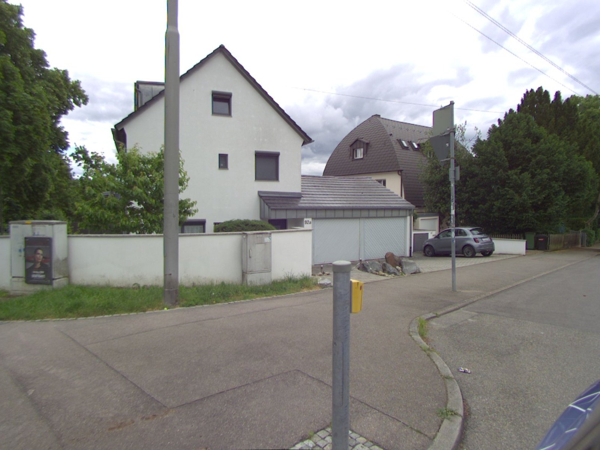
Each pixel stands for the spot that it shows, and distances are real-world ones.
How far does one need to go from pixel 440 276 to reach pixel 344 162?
24755 millimetres

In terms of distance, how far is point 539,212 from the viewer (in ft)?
73.1

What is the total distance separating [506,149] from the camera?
22.9 meters

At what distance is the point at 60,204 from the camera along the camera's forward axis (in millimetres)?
36725

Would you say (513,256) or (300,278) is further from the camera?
(513,256)

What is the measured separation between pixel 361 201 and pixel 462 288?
10.5m

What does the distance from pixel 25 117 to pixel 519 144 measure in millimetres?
25042

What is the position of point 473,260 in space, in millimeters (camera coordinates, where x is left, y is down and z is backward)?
(-7223, 1425, -15976)

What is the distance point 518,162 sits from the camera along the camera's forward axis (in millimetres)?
25363

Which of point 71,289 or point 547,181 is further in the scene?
point 547,181

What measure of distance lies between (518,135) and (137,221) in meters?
23.3

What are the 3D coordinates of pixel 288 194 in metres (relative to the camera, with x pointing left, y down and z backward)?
(0.54, -1.37, -17.50)

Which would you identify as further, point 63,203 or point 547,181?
point 63,203

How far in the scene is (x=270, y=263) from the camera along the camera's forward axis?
8.27 m

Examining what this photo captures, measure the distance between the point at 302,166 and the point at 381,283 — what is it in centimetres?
997

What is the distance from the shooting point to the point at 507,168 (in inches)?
931

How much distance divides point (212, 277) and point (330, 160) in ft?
95.2

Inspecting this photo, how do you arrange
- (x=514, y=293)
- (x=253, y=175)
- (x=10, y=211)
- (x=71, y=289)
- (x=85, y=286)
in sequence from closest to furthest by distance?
1. (x=71, y=289)
2. (x=85, y=286)
3. (x=514, y=293)
4. (x=253, y=175)
5. (x=10, y=211)

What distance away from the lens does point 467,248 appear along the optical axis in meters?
18.9

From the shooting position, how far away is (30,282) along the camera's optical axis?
23.6ft

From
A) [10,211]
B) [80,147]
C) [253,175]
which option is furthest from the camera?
[80,147]

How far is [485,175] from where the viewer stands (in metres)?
24.1

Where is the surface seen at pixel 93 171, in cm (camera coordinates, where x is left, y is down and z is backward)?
(590, -146, -1033)
